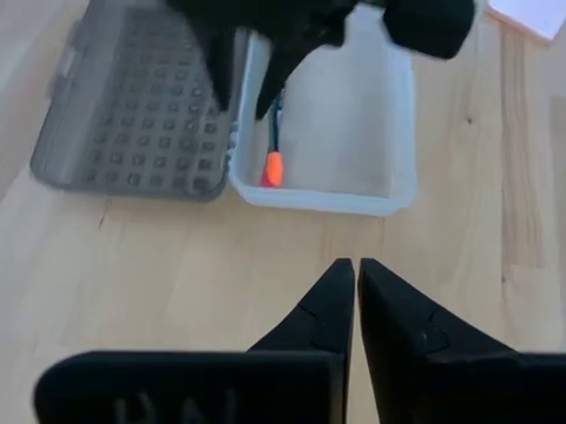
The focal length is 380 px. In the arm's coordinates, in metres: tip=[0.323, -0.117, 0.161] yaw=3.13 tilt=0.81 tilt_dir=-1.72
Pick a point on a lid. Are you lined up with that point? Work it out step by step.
Lid: at (135, 134)
Spot straight below the gripper: (300, 351)
Gap right in the image ≈ -0.134 m
Gap up in the image ≈ 0.157 m
Image right, in the arm's axes = (cos(yaw), sin(yaw)) = (cos(3.13), sin(3.13)) = (-1.000, 0.012)
Image up, in the arm's axes = (-sin(yaw), cos(yaw)) = (-0.012, -1.000)
Move = gap right * image right + gap up * image up = -0.134 * (-1.000, 0.012) + 0.157 * (-0.012, -1.000) = (0.132, -0.159) m
New position = tip + move = (0.323, -0.117) + (0.132, -0.159) = (0.455, -0.276) m
Distance to move = sqrt(0.132^2 + (-0.159)^2) = 0.207 m
Lined up (within 0.02 m)? 0.207 >= 0.02, so no
